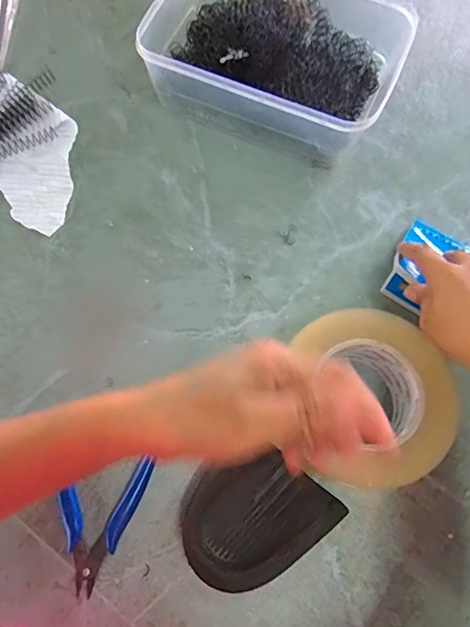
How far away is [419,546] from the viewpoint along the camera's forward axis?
0.346 meters

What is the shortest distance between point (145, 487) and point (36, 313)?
180 mm

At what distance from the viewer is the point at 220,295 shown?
410 mm

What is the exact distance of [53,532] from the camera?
336 millimetres

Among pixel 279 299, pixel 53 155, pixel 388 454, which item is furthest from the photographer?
pixel 53 155

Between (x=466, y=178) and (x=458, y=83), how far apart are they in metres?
0.124

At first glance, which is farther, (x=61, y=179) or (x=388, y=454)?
(x=61, y=179)

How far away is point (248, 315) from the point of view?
15.99 inches

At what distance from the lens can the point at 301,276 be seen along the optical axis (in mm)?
423

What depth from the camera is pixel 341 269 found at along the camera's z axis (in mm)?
429

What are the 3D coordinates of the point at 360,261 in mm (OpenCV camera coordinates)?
(115, -47, 434)

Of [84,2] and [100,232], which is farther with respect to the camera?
[84,2]

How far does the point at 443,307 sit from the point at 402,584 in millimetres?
206

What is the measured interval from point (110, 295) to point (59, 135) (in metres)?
0.188

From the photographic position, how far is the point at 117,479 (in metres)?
0.353

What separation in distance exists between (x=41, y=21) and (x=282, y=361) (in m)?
0.539

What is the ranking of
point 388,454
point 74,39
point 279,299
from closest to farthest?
point 388,454 < point 279,299 < point 74,39

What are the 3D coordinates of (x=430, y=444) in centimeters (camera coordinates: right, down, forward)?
(13.6, 9.3, 32.6)

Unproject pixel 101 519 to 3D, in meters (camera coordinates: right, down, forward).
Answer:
(-0.105, 0.162, 0.342)

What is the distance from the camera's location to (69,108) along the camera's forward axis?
0.475 m

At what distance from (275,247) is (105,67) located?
28.6 cm

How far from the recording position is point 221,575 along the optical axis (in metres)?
0.314
